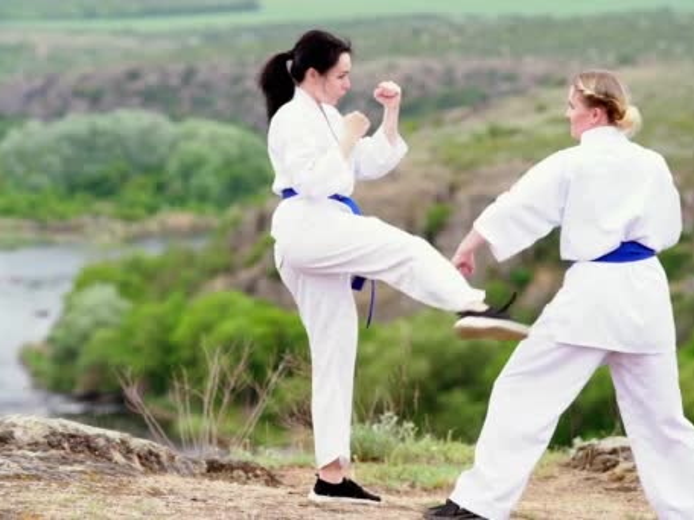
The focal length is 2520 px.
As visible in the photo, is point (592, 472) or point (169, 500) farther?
point (592, 472)

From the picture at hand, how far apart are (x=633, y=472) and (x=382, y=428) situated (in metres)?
1.71

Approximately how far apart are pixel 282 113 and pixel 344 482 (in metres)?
1.71

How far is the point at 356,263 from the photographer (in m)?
10.6

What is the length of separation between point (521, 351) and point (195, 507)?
1548 millimetres

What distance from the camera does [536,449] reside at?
10227mm

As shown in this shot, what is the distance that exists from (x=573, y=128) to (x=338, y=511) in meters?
1.95

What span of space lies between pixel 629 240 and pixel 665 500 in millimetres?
1167

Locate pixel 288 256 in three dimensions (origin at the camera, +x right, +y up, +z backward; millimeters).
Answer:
(-249, 16, -10707)

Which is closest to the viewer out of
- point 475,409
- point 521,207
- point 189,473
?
point 521,207

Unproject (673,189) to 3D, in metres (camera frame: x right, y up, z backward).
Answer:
(1.33, 0.29, -10.25)

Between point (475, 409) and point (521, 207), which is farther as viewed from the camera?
point (475, 409)

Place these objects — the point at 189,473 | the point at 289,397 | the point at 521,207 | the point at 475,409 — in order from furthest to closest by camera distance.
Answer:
the point at 475,409 > the point at 289,397 > the point at 189,473 > the point at 521,207

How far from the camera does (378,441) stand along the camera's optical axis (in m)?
15.4

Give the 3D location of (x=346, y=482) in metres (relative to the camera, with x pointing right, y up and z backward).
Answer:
(0.00, -0.99, -11.22)

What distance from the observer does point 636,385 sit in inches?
408

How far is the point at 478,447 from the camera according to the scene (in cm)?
1028

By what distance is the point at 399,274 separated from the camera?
1048cm

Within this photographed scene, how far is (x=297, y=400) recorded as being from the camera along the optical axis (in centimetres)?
1578

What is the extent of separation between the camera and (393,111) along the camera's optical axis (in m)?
10.9

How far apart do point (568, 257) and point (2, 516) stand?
2.51 m

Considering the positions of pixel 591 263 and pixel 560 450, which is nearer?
pixel 591 263

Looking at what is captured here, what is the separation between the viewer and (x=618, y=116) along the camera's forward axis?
10243mm
